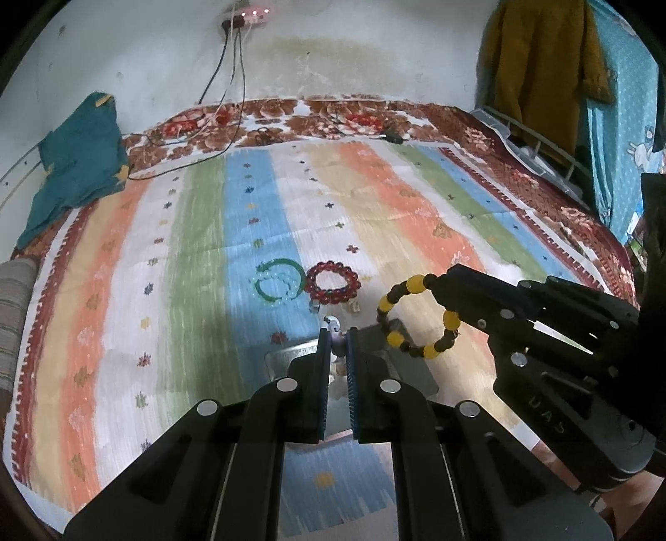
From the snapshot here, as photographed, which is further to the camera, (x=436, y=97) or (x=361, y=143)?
(x=436, y=97)

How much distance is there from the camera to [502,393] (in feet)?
0.24

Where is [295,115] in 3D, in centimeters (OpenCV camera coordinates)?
(-15.2, -57.8, 78.8)

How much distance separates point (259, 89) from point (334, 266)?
84.7 centimetres

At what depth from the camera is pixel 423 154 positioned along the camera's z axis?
0.74 meters

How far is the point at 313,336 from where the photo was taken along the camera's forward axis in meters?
0.31

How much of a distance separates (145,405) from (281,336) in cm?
19.6

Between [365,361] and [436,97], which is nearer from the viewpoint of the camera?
[365,361]

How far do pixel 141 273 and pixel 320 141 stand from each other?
24.31 inches

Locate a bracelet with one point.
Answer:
(418, 316)

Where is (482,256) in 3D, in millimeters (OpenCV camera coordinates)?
(279, -36, 437)

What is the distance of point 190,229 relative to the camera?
1.337ft

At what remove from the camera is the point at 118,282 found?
309 mm

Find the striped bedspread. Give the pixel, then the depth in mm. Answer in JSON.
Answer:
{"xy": [187, 250], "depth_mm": 374}

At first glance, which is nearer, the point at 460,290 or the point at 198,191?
the point at 460,290

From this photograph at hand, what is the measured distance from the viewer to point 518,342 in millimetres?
82

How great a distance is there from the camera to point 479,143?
0.89 meters

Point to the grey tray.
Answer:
(409,366)

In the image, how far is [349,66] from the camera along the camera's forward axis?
0.78m

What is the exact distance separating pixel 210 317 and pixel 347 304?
18.3 cm
